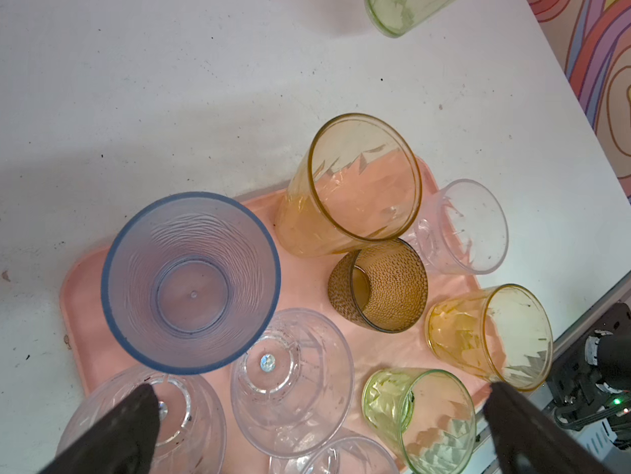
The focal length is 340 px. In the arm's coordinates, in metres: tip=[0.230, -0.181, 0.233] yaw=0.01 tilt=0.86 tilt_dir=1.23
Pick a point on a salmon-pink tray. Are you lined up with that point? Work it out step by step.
Salmon-pink tray: at (74, 292)
Spot straight below the gripper: (222, 359)
Offset right in the image ≈ -0.116 m
Offset up in the image ≈ 0.048 m
Image right, in the arm's axes = (cos(yaw), sin(yaw)) = (cos(0.01), sin(0.01)) = (1.000, 0.010)
Image up, in the arm's axes = (-sin(yaw), cos(yaw)) = (-0.010, 1.000)
Move = offset right × image right + offset up × image up = -0.116 × (1.000, 0.010) + 0.048 × (-0.010, 1.000) = (-0.116, 0.047) m
New position = tip + move = (0.230, -0.181) + (-0.116, 0.047) = (0.114, -0.134) m
Distance to move = √((-0.116)² + 0.047²) = 0.125 m
Lined up (within 0.02 m)? 0.125 ≥ 0.02, so no
